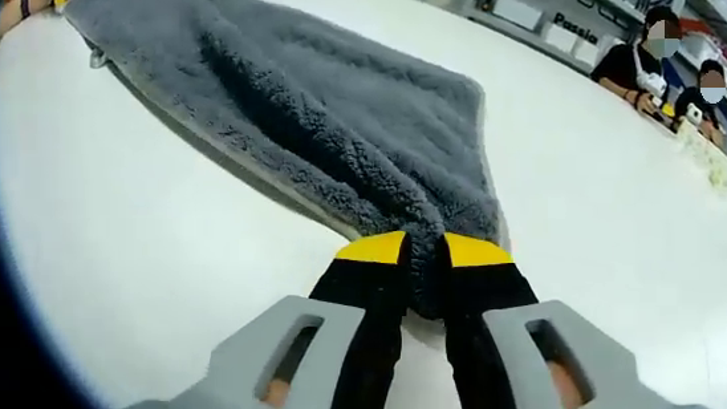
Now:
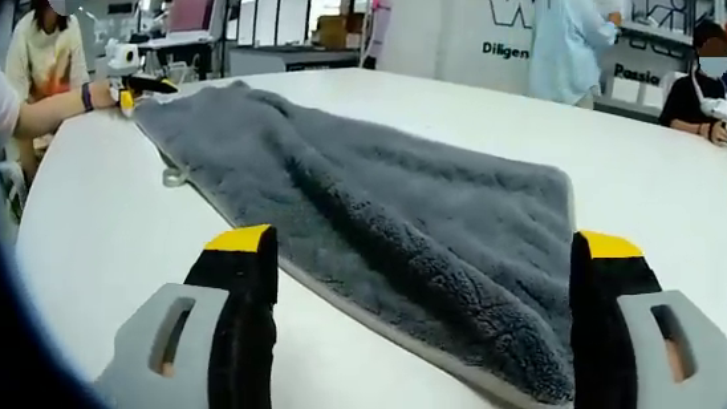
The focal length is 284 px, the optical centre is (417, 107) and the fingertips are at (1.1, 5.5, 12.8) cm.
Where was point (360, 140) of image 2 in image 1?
[277, 22]
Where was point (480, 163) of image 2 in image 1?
[395, 59]
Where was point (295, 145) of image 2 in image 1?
[210, 19]
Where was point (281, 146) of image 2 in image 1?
[198, 22]
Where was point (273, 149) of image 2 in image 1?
[191, 25]
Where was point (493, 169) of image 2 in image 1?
[406, 65]
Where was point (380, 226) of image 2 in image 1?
[278, 97]
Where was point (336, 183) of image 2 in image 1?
[242, 53]
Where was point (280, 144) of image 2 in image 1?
[198, 20]
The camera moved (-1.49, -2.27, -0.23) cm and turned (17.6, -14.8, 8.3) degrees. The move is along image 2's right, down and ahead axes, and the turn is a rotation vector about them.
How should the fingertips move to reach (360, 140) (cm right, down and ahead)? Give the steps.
In image 1: (277, 22)
Lens distortion: too large to triangulate
Depth ≈ 33.7 cm
Right of the camera = (x - centre x) · depth / focal length = (360 - 417) · 33.7 / 284 = -6.8 cm
Down from the camera = (y - centre y) · depth / focal length = (140 - 107) · 33.7 / 284 = 3.9 cm
From the fingertips = (right, down, depth) - fingertips = (-6.8, 3.9, 33.7) - (1.1, 5.5, 12.8) = (-7.9, -1.6, 20.9) cm
If I closed now, would that point be between the fingertips? no
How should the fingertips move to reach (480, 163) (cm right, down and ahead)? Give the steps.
In image 1: (395, 59)
Lens distortion: too large to triangulate
Depth ≈ 30.6 cm
Right of the camera ≈ 7.0 cm
Down from the camera ≈ 6.3 cm
From the fingertips = (right, down, depth) - fingertips = (7.0, 6.3, 30.6) - (1.1, 5.5, 12.8) = (5.9, 0.8, 17.8) cm
If I closed now, would that point be between the fingertips? no
